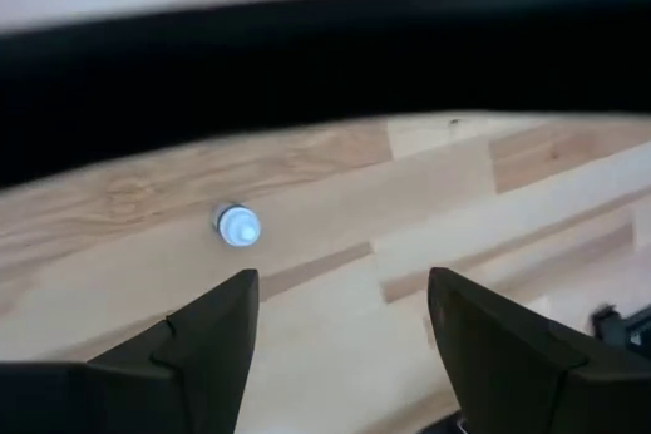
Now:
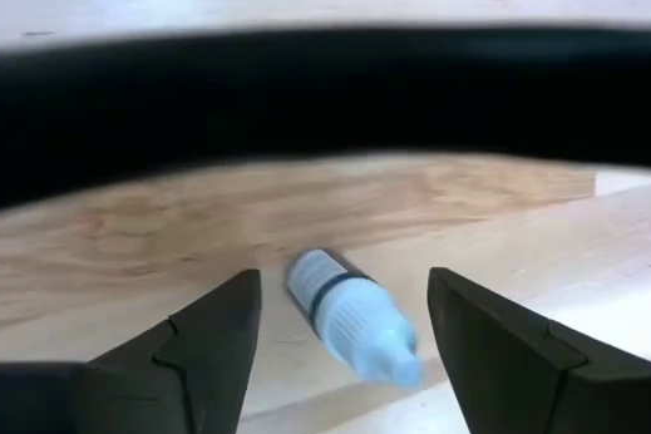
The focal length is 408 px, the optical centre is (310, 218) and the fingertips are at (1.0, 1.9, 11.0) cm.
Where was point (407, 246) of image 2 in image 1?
[276, 200]
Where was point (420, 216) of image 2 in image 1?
[282, 180]
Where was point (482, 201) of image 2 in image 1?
[317, 169]
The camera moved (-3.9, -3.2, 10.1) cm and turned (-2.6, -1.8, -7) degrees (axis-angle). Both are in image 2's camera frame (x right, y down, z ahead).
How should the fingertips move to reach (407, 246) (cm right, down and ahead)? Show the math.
Same point in image 1: (276, 200)
Lens distortion: small
Corrected for the turn = (276, 200) rotated by (2.6, 1.8, 7) degrees = (292, 178)
Shift in x = 292 − 407 = -115 px
Pixels from centre = 292 − 310 = -18 px
Depth = (focal length × move right − pixels from centre × move ahead) ÷ shift = (408 × (-3.9) − (-18) × 10.1) ÷ (-115) = (-1591.2 − (-181.8)) ÷ (-115) = -1409.4 ÷ (-115) = 12.3 cm
Right of the camera = (x − centre x) × depth ÷ focal length = (407 − 310) × 12.3 ÷ 408 = 2.9 cm
Down from the camera = (y − centre y) × depth ÷ focal length = (246 − 218) × 12.3 ÷ 408 = 0.8 cm
Offset = (right, down, depth) − fingertips = (2.9, 0.8, 12.3) − (1.0, 1.9, 11.0) = (1.9, -1.1, 1.3) cm
Between the fingers? no
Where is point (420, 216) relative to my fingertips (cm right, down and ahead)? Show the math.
Same point in image 1: (282, 180)
Lens distortion: small
Corrected for the turn = (282, 180) rotated by (2.6, 1.8, 7) degrees = (301, 159)
Shift in x = 301 − 420 = -119 px
Pixels from centre = 301 − 310 = -9 px
Depth = (focal length × move right − pixels from centre × move ahead) ÷ shift = (408 × (-3.9) − (-9) × 10.1) ÷ (-119) = (-1591.2 − (-90.9)) ÷ (-119) = -1500.3 ÷ (-119) = 12.6 cm
Right of the camera = (x − centre x) × depth ÷ focal length = (420 − 310) × 12.6 ÷ 408 = 3.4 cm
Down from the camera = (y − centre y) × depth ÷ focal length = (216 − 218) × 12.6 ÷ 408 = -0.1 cm
Offset = (right, down, depth) − fingertips = (3.4, -0.1, 12.6) − (1.0, 1.9, 11.0) = (2.4, -2.0, 1.6) cm
Between the fingers? no
